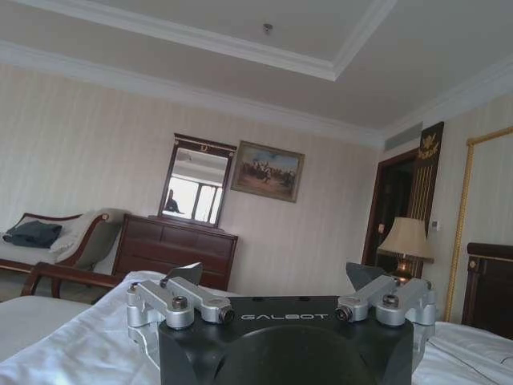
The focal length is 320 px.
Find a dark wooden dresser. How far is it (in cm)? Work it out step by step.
Pixel: (155, 244)
Opposite edges: (119, 244), (233, 259)
Span in the image = sqrt((233 - 119)**2 + (259 - 244)**2) = 115 px
Physical span ~ 113.9 cm
Distance from the camera = focal length * physical span / span in the image = 320 * 113.9 / 115 = 316.9 cm
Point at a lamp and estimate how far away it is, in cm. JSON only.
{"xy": [406, 241], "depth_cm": 248.1}
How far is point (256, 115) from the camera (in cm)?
387.1
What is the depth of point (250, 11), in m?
2.43
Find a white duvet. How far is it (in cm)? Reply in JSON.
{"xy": [90, 350], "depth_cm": 76.9}
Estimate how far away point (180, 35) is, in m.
2.82
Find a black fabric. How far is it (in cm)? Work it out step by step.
Pixel: (30, 234)
Opposite edges: (7, 231), (58, 236)
Span in the image = sqrt((58 - 7)**2 + (236 - 231)**2) = 51 px
Physical span ~ 46.4 cm
Distance from the camera = focal length * physical span / span in the image = 320 * 46.4 / 51 = 291.1 cm
